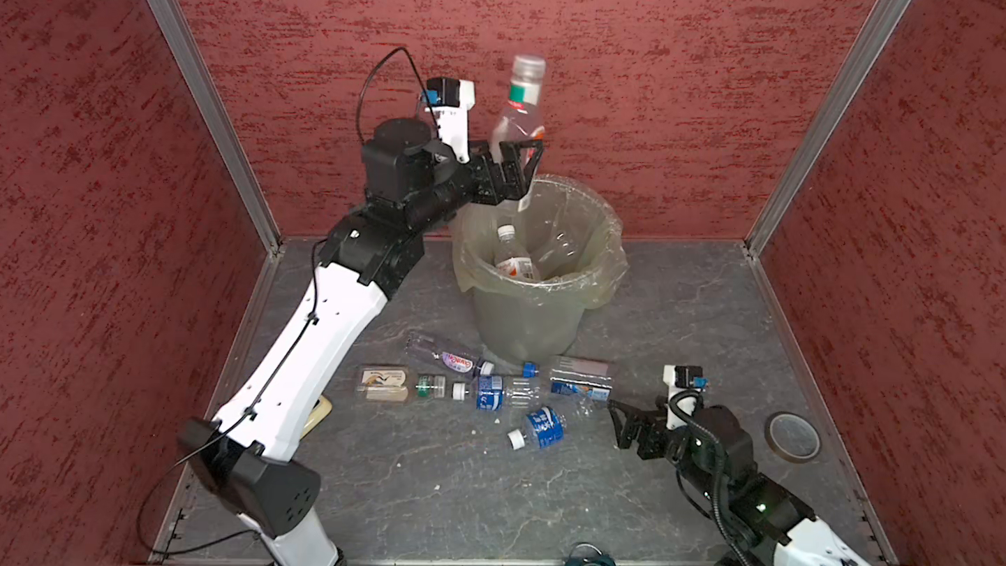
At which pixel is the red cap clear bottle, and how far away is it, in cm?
(557, 247), 97.2 cm
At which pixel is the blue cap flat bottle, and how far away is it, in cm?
(591, 377), 99.6 cm
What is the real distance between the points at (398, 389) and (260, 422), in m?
0.50
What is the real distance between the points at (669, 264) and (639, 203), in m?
0.16
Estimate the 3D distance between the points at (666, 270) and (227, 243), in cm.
98.0
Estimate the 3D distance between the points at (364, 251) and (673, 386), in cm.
48.3
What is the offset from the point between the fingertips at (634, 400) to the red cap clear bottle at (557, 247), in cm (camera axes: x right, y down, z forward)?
-10.7, -26.3, 14.4
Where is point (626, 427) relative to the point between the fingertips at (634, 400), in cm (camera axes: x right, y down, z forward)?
-3.7, 1.9, -9.3
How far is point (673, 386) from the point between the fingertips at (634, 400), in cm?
11.3
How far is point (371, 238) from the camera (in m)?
0.50
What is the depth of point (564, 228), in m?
0.98
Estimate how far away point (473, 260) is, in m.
0.82
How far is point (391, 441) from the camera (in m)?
0.92
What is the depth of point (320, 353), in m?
0.46
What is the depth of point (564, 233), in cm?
97.2
